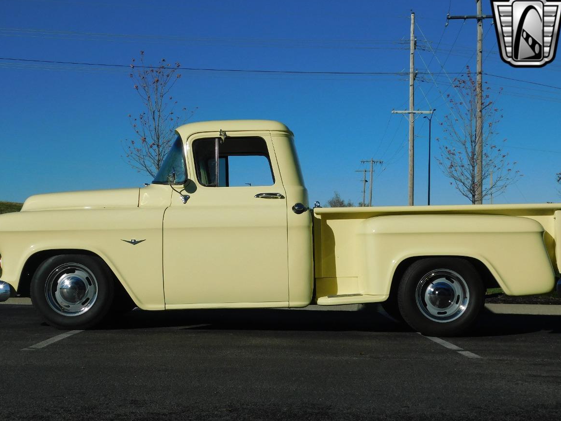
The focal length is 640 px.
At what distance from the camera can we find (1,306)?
9555mm

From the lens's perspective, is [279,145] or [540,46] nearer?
[279,145]

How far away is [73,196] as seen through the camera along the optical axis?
6.98 meters

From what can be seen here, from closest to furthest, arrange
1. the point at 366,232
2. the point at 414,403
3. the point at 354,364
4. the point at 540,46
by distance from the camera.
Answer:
the point at 414,403 < the point at 354,364 < the point at 366,232 < the point at 540,46

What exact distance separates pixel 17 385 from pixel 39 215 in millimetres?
2519

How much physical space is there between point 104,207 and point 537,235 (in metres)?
4.48

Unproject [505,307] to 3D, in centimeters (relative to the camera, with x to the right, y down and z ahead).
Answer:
(332, 143, 946)

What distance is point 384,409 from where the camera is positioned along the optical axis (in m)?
4.02

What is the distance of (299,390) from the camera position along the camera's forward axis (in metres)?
4.49

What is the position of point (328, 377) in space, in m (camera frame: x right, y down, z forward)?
(0.37, 1.28, 4.90)

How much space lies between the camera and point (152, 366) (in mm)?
5216

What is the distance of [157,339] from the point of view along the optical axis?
653 centimetres

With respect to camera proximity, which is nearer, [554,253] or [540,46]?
[554,253]

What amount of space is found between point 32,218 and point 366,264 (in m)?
3.49

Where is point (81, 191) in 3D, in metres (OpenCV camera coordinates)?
(-2.20, -0.21, 7.03)

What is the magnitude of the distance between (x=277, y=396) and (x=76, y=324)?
322 cm

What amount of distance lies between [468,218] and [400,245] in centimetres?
75

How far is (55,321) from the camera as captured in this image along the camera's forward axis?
22.0 feet

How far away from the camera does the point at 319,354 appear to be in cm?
580

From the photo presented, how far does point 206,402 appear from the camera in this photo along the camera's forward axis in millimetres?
4140

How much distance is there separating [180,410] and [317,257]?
9.63ft

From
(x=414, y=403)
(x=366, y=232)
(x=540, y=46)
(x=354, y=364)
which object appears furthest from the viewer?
(x=540, y=46)

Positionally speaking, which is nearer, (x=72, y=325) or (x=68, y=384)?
(x=68, y=384)
